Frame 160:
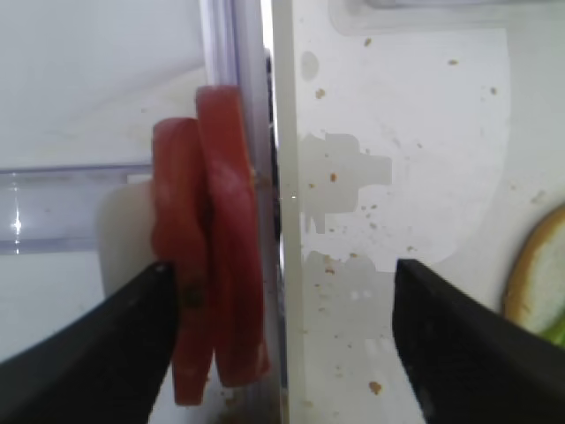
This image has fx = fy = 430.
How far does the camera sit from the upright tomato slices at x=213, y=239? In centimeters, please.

11.8

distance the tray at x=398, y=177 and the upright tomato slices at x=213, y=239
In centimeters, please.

8.7

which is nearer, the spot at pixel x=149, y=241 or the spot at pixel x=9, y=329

spot at pixel x=149, y=241

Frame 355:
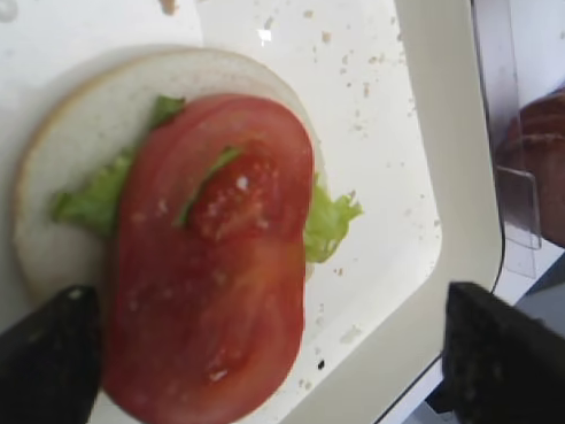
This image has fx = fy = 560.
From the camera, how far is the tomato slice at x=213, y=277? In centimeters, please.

14.2

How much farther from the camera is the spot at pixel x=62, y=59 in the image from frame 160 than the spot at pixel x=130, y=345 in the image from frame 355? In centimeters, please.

2.5

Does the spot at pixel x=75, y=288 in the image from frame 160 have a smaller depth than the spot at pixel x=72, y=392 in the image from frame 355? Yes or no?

no

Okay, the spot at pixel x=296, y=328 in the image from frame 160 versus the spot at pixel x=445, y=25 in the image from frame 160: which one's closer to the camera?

spot at pixel x=445, y=25 in the image from frame 160

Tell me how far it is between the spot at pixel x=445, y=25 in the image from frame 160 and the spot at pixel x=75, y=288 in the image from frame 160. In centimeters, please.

18.0

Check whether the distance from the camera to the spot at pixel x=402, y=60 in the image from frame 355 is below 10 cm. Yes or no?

no

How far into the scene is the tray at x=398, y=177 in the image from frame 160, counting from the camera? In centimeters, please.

17.3

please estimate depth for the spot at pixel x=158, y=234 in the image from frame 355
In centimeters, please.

13.1

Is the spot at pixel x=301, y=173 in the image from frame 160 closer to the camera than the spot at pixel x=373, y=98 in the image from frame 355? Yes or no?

yes

